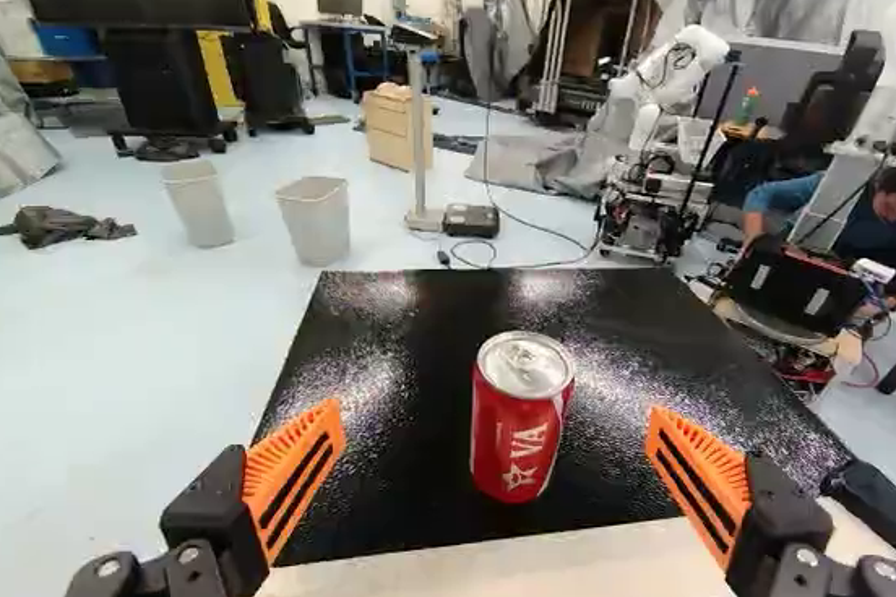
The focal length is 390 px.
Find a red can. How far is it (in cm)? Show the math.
Pixel: (526, 438)
Edges: (473, 415), (562, 418)
Apparent size = sqrt((562 - 473)^2 + (418 - 415)^2) = 89 px
Actual size ≈ 5.3 cm
Depth = focal length * actual size / apparent size = 390 * 5.3 / 89 = 23.2 cm
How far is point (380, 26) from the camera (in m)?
5.317
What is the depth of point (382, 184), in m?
3.119
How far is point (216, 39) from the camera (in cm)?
367.9
